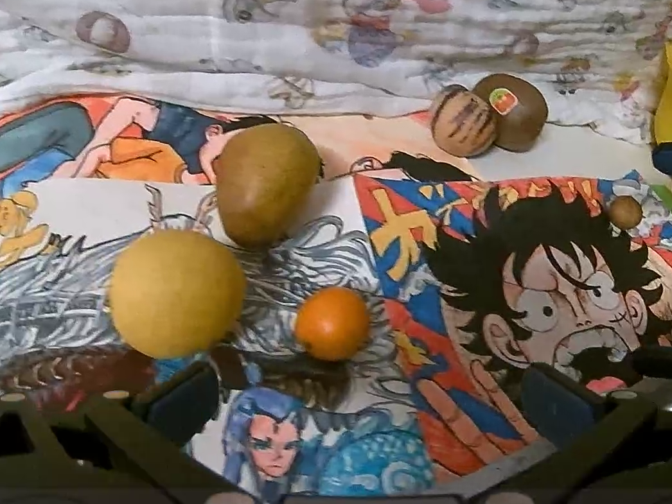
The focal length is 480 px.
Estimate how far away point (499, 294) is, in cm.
27.4
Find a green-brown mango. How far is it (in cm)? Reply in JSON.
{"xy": [266, 183], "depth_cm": 23.3}
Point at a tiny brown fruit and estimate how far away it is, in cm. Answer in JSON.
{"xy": [626, 211], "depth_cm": 32.4}
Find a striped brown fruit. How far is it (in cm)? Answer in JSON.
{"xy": [464, 121], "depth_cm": 32.0}
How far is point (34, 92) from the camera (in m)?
0.247
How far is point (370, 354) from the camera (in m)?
0.233
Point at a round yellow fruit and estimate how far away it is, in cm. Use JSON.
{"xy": [177, 293], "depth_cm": 18.1}
